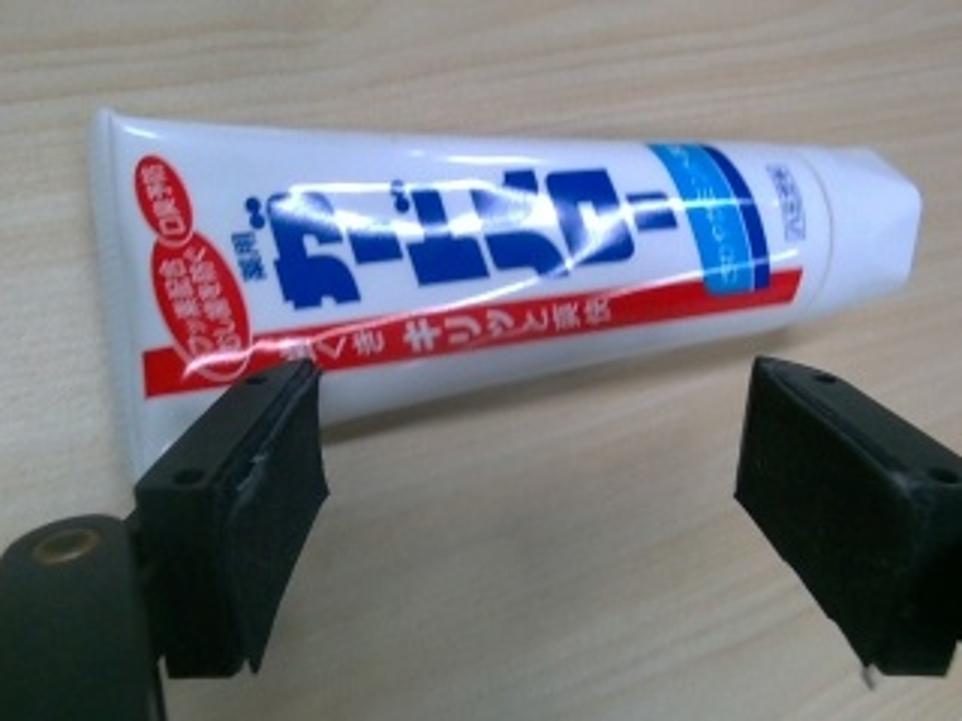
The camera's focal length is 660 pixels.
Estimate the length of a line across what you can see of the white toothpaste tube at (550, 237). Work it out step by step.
True size ~ 15.9 cm
Edge pixels: (111, 294), (916, 190)
Apparent size = sqrt((916 - 111)**2 + (294 - 190)**2) = 812 px
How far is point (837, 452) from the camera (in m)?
0.08
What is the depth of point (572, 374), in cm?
14.7
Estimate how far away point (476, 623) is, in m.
0.13
